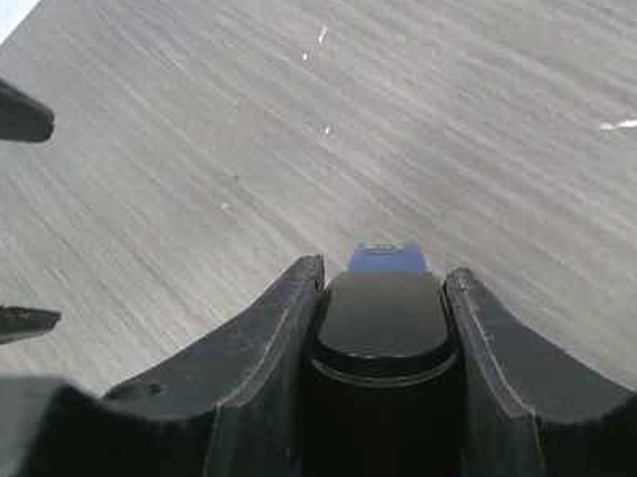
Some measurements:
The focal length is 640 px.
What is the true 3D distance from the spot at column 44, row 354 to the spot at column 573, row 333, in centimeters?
29.7 cm
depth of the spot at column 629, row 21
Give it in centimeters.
30.1 cm
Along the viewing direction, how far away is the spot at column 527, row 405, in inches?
2.6 in
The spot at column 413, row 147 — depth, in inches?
13.1 in
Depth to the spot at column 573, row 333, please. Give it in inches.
10.6 in
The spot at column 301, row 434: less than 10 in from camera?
yes
